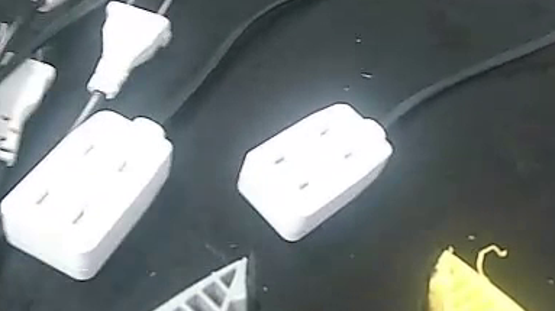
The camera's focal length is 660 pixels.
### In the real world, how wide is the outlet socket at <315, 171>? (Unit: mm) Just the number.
32

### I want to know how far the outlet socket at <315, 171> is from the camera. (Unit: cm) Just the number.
21.6

